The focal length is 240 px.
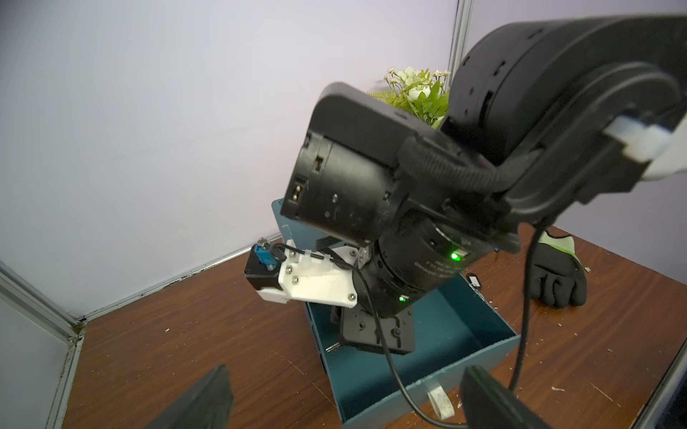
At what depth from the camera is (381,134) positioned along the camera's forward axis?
0.344 feet

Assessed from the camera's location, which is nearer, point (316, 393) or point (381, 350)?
point (381, 350)

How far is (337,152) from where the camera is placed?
0.107 meters

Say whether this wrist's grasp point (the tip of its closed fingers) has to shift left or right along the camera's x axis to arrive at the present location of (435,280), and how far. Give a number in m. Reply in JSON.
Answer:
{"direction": "right", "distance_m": 0.055}

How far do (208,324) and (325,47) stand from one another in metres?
0.631

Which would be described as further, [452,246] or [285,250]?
[285,250]

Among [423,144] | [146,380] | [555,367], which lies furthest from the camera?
[146,380]

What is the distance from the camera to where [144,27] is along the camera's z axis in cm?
39.9

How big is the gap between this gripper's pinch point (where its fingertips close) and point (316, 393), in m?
0.358

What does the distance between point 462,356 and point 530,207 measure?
0.791ft

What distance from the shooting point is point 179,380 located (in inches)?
16.75

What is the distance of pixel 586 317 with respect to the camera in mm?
451

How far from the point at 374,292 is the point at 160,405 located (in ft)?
1.497

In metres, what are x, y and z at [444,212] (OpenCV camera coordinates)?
(0.049, -0.010, 0.117)

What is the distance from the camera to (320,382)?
1.324 ft

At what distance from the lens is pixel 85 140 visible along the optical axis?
1.411ft

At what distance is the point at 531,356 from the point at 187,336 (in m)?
0.642

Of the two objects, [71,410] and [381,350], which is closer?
[381,350]

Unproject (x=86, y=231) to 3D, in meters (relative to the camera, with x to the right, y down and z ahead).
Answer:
(-0.533, -0.006, 0.495)

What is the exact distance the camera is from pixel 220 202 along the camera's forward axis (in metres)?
0.610

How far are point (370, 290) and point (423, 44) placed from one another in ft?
2.500

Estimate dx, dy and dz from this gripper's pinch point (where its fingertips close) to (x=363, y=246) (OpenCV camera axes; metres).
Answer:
(0.010, -0.044, 0.037)

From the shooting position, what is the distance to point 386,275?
6.30 inches

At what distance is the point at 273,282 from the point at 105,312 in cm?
62.3

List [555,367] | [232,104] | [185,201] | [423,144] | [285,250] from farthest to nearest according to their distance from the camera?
1. [185,201]
2. [232,104]
3. [555,367]
4. [285,250]
5. [423,144]

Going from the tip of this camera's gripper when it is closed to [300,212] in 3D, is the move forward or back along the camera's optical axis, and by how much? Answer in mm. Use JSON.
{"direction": "forward", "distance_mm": 19}

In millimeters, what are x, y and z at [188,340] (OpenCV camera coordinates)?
(-313, 199, 481)
